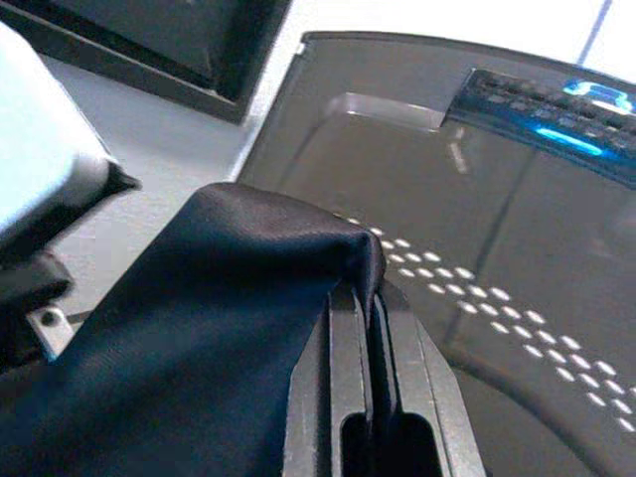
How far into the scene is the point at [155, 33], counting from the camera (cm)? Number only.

40.2

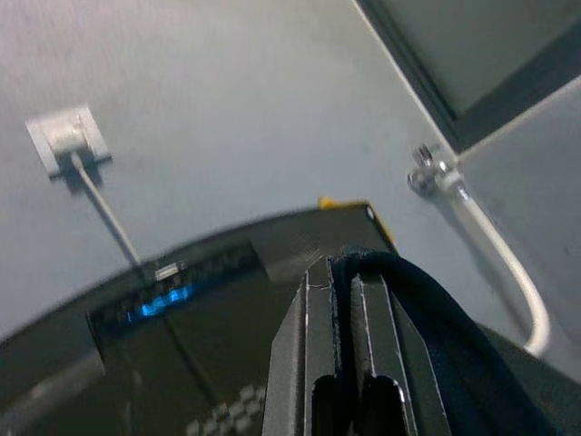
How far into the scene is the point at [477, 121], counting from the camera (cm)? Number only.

63.6

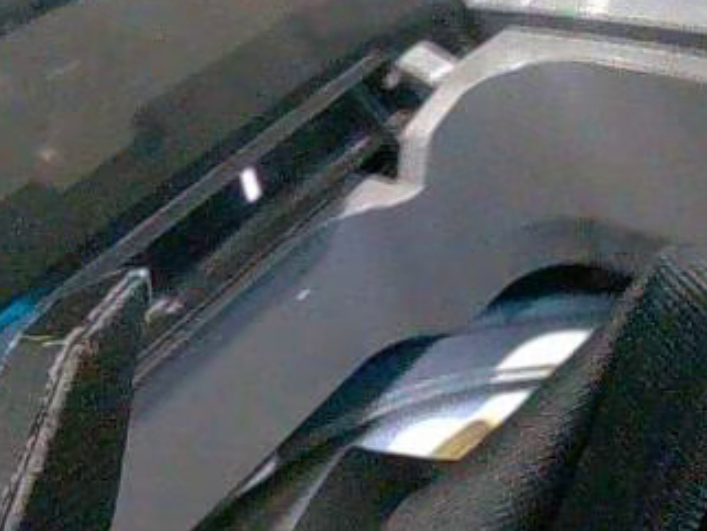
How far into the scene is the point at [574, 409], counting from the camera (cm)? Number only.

10.2

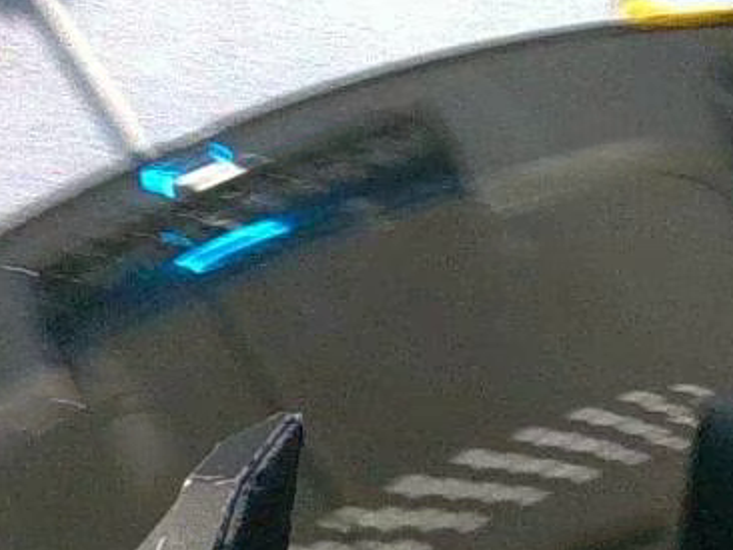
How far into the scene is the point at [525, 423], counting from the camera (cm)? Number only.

28.7

